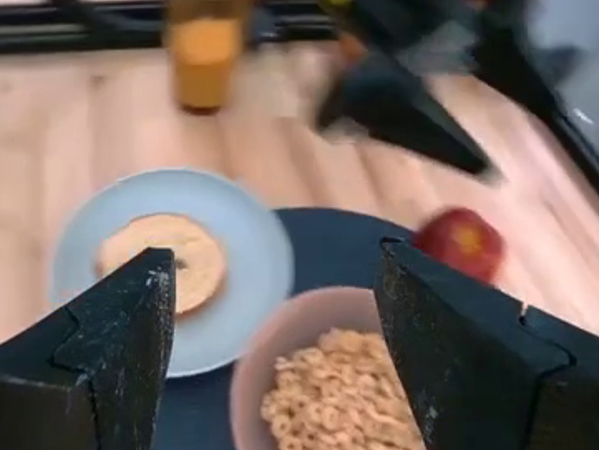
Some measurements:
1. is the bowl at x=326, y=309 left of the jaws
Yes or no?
no
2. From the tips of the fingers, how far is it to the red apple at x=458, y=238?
About 35.5 cm from the red apple at x=458, y=238.
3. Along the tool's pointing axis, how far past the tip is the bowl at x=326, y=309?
24.4 cm or so.
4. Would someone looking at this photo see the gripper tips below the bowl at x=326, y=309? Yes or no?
No.
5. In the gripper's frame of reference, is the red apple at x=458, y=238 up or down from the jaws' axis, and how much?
Shift 14.5 cm down.
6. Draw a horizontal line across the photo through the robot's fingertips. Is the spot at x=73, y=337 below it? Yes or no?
Yes.
